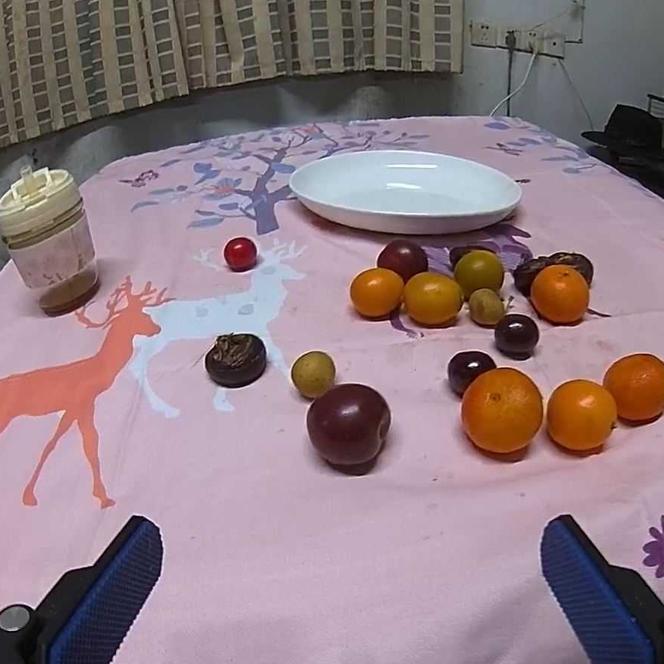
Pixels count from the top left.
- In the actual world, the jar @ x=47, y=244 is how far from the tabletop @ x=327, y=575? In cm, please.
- They're about 34.5 cm apart.
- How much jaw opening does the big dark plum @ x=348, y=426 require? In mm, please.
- Looks like 40 mm.
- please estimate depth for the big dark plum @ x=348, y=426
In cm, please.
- 21.3 cm.
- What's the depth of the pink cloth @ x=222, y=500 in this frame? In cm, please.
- I'd say 21.6 cm.
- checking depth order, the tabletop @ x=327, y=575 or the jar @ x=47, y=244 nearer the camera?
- The tabletop is nearer the lens.
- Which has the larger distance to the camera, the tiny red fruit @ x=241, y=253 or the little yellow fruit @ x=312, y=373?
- I think the tiny red fruit.
